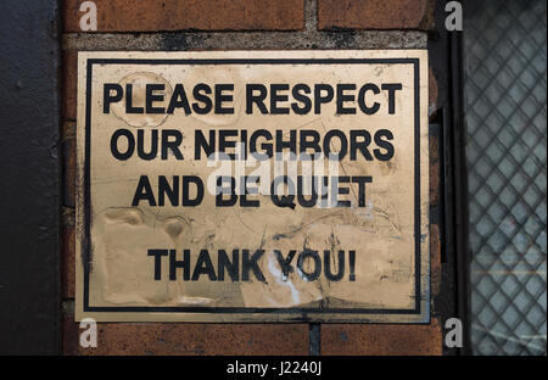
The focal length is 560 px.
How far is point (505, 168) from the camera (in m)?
0.480
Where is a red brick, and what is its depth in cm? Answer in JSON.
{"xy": [190, 337], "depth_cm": 41.0}
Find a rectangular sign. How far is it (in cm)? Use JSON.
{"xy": [253, 186], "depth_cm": 41.6}
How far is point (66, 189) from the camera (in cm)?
41.5
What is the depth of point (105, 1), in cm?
41.5
